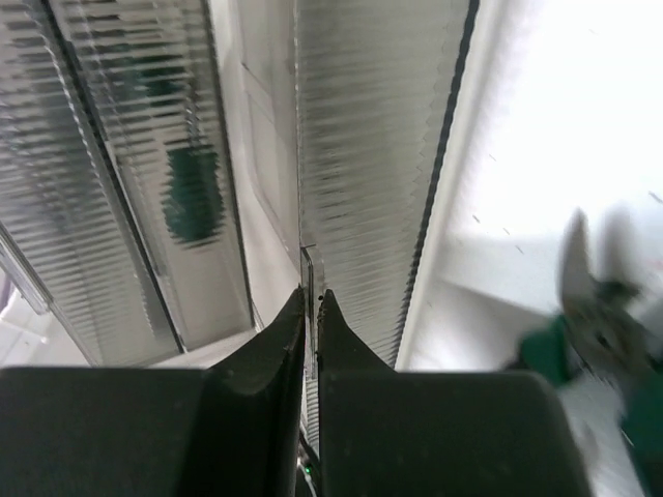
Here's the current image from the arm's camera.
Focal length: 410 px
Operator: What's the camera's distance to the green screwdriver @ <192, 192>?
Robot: 22.1 cm
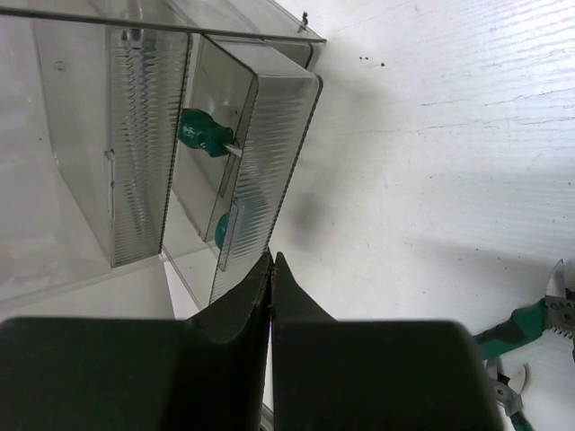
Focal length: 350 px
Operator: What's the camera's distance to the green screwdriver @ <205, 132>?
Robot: 28.4 cm
